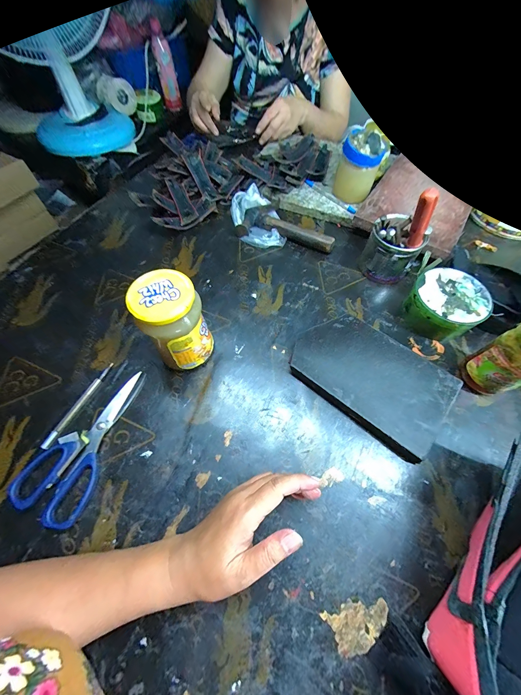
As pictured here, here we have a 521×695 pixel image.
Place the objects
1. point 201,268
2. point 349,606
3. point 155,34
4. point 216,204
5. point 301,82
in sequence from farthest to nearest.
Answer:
point 155,34
point 301,82
point 216,204
point 201,268
point 349,606

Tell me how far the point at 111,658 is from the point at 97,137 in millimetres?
1225

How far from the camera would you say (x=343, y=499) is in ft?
1.01

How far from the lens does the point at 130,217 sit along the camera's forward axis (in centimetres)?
54.2

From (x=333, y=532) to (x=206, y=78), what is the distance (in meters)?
1.09

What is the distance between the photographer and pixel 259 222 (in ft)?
1.68

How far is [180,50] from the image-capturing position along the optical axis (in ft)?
3.03

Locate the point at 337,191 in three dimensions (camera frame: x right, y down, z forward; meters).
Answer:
(0.157, -0.318, 0.530)

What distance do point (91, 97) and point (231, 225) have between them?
31.65 inches

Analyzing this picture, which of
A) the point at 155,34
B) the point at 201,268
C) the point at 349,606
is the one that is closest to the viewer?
the point at 349,606

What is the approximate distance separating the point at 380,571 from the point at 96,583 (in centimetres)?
27.6

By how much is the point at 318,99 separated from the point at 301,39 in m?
0.13

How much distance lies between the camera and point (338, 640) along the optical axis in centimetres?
25.0

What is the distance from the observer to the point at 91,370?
1.255 feet

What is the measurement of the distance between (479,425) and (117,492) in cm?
46.6

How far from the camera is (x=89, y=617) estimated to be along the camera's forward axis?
8.71 inches

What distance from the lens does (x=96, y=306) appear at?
0.44 m

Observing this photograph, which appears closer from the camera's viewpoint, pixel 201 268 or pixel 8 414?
pixel 8 414

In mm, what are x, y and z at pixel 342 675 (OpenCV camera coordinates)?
(76, 302, 240)

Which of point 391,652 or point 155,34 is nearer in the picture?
point 391,652

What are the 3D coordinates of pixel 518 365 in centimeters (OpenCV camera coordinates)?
(29.5, 2.0, 29.8)

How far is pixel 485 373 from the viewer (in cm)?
33.4

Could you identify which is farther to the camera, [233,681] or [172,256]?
[172,256]
